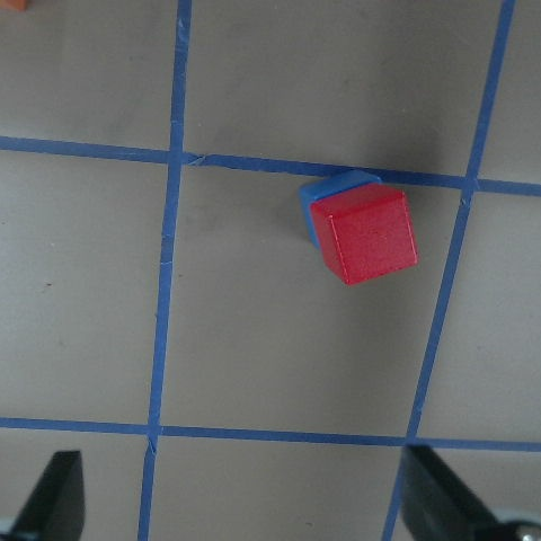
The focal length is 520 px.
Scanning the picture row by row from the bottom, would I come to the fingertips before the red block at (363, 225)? Yes.
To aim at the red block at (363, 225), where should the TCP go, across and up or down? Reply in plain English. 3.6 in to the right and 2.6 in up in the gripper's frame.
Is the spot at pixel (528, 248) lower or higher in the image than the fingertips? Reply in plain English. In the image, the spot at pixel (528, 248) appears higher than the fingertips.
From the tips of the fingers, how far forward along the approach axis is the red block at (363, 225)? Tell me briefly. 7.0 in forward.
